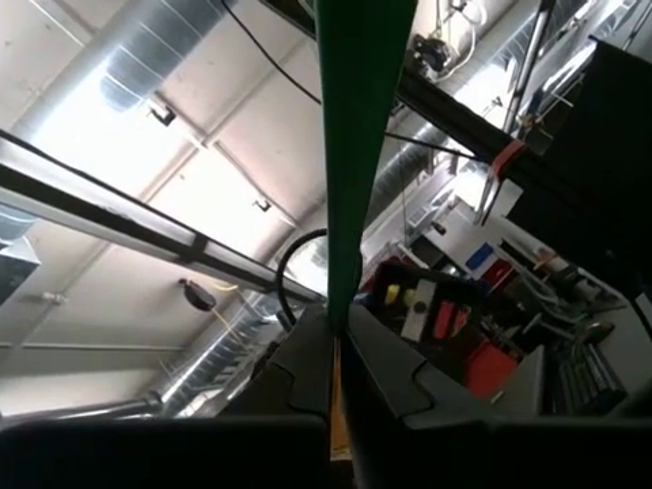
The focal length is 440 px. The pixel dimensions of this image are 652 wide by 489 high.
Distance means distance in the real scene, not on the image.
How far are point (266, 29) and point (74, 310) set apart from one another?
94.49 inches

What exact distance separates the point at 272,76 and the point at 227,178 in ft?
2.617

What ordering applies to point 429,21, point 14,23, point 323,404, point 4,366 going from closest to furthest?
point 323,404
point 14,23
point 4,366
point 429,21

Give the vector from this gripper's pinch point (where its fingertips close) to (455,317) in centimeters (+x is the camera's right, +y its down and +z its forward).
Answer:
(6.6, 1.9, 13.1)

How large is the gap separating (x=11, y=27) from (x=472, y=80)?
11.136 ft

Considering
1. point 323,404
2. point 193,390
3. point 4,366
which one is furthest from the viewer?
point 193,390

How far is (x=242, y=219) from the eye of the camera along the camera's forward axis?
3.682 m

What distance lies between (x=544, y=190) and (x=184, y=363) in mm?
4486

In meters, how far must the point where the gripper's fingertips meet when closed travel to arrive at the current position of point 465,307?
0.150

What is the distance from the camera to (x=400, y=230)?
5.193 m

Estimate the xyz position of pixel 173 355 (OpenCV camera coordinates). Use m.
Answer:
(-1.618, 1.169, 4.540)

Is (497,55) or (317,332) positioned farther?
(497,55)

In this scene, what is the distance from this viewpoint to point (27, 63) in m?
1.850

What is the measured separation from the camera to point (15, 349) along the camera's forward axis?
9.749 feet

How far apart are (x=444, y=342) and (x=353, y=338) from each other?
171mm

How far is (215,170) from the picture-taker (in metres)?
3.110

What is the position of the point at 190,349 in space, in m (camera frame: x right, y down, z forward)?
(-1.411, 1.096, 4.489)

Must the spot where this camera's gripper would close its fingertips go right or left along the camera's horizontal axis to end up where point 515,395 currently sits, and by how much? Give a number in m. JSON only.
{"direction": "right", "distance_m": 0.480}

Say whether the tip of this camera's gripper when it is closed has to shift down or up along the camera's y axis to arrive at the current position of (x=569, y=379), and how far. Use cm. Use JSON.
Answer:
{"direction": "down", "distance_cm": 29.9}

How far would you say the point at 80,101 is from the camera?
173.7cm

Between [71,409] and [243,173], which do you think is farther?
[71,409]

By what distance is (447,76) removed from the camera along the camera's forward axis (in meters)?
3.979

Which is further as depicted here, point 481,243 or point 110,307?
point 481,243

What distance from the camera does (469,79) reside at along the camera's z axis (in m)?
3.886

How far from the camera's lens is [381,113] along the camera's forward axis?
0.213ft

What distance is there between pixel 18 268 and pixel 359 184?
7.879 feet

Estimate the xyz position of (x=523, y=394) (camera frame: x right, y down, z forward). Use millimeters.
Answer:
(473, 361, 1076)
